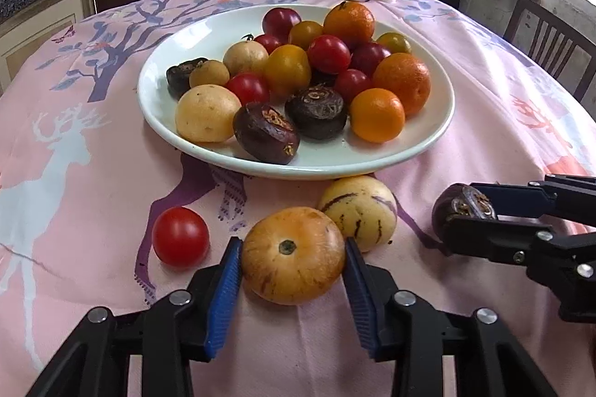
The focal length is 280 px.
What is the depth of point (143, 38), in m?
0.31
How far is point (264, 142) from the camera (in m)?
0.15
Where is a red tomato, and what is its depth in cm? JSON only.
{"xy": [179, 230], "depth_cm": 12.2}
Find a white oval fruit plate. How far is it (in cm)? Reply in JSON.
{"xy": [342, 156], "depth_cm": 17.7}
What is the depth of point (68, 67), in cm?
28.6
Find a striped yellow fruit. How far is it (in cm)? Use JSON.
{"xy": [358, 203], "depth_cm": 12.7}
